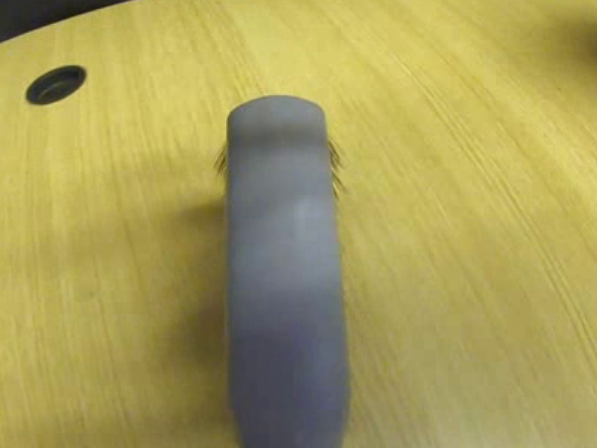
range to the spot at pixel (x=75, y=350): 7 in
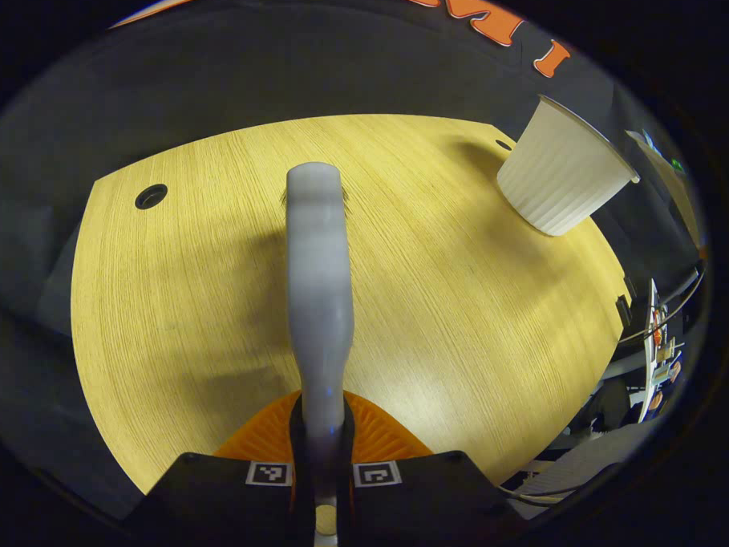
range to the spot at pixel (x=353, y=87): 12 in
